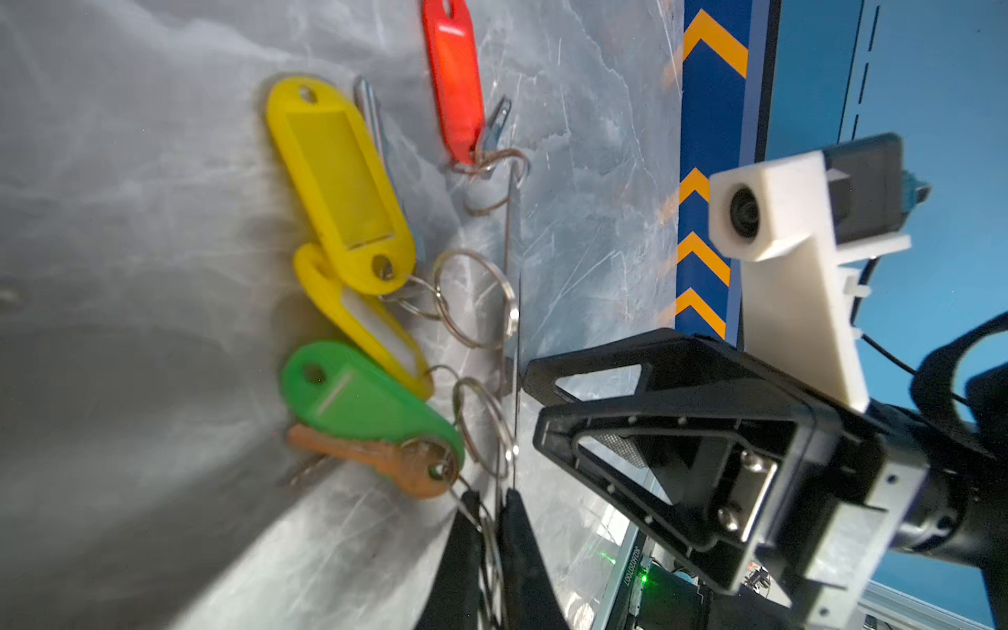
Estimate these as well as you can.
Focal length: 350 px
- the red tag located at (449, 29) z-depth (mm): 110
- the yellow tag located at (316, 123) width across (mm): 22
- measured depth of the yellow tag located at (316, 123) (mm): 80
